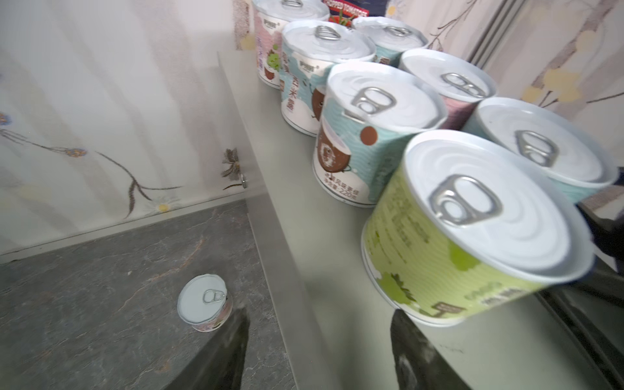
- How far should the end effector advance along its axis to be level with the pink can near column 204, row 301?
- Close to 7.4 inches.
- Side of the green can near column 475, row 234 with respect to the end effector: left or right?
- The answer is right.
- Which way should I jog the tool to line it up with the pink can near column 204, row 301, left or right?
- Left!
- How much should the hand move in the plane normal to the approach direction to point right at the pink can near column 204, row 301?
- It's 7.4 inches left and 8.8 inches down.
